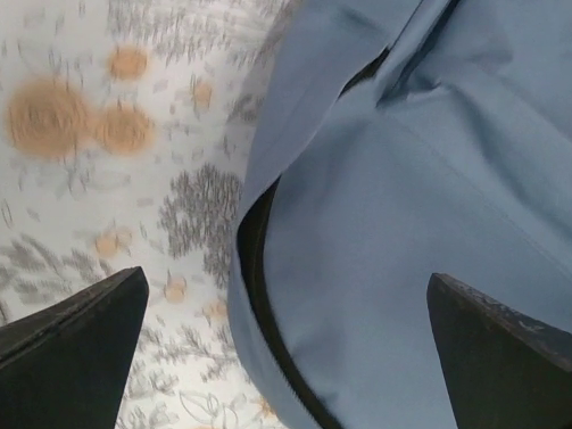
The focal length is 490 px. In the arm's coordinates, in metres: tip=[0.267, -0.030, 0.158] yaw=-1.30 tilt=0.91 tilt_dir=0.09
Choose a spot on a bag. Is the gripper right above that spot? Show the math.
Bag: at (532, 153)
Where the gripper would land: (250, 267)
Error right in the picture: about 0.155 m
Error up in the picture: about 0.059 m
Picture right, in the arm's axes = (cos(yaw), sin(yaw)) = (cos(-1.30), sin(-1.30)) = (0.267, -0.964)
Picture up, in the arm's axes = (-sin(yaw), cos(yaw)) = (0.964, 0.267)
Move = error right * picture right + error up * picture up = 0.155 * (0.267, -0.964) + 0.059 * (0.964, 0.267) = (0.098, -0.134) m
Goal = tip + move = (0.267, -0.030) + (0.098, -0.134) = (0.365, -0.164) m
Distance to move = sqrt(0.098^2 + (-0.134)^2) = 0.166 m
Lined up (within 0.02 m)? 0.166 >= 0.02, so no
